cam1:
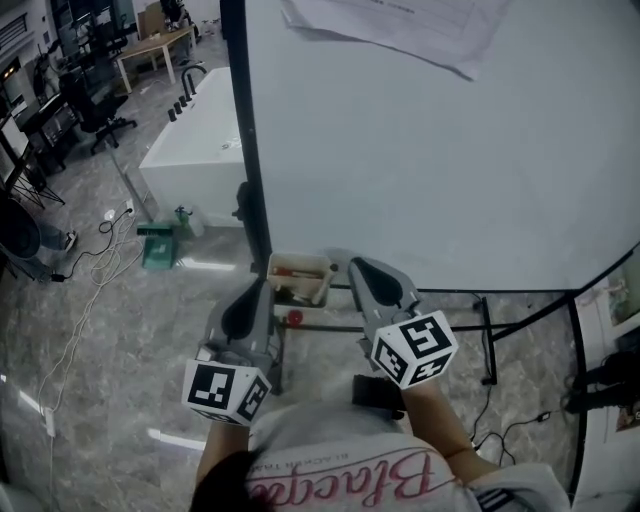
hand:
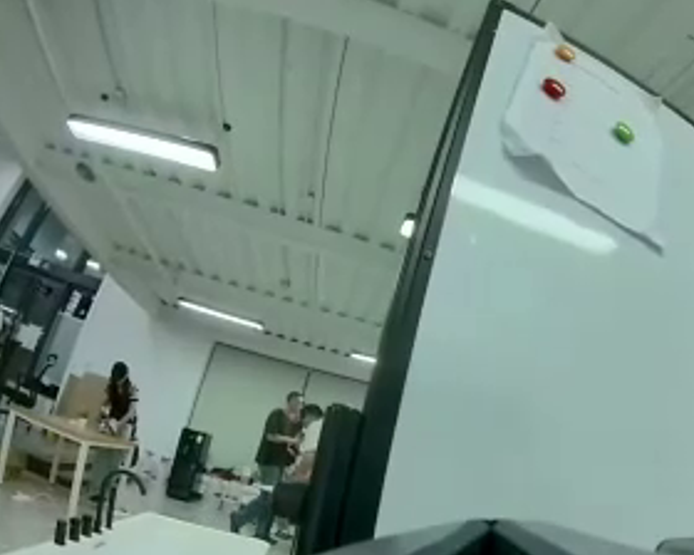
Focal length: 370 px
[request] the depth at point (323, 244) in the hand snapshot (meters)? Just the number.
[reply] 3.22
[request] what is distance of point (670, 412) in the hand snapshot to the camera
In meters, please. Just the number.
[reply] 0.21
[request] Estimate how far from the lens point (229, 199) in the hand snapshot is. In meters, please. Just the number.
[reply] 3.28
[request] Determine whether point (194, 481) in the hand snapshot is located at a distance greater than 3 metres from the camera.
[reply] yep
